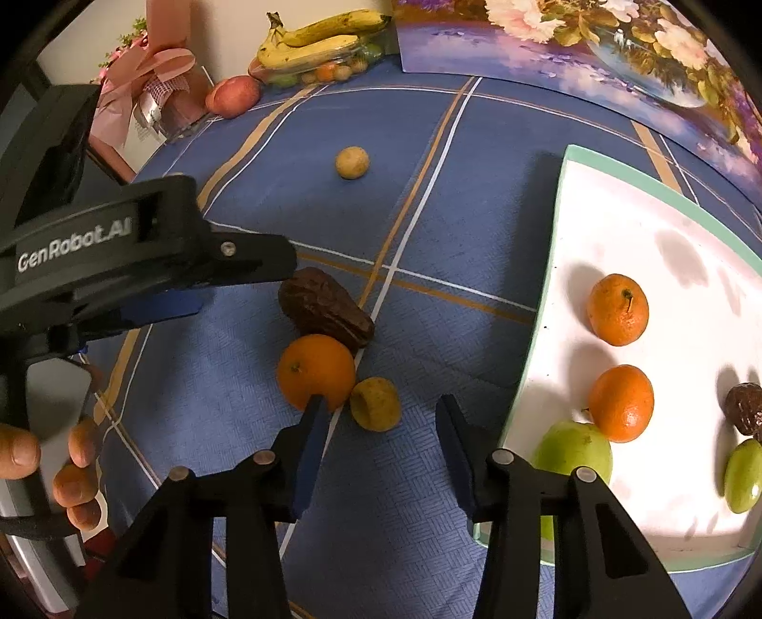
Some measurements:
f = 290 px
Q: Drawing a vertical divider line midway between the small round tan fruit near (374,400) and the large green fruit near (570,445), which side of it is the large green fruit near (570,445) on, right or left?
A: Right.
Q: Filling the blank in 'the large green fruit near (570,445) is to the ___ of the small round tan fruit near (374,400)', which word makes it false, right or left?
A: Left.
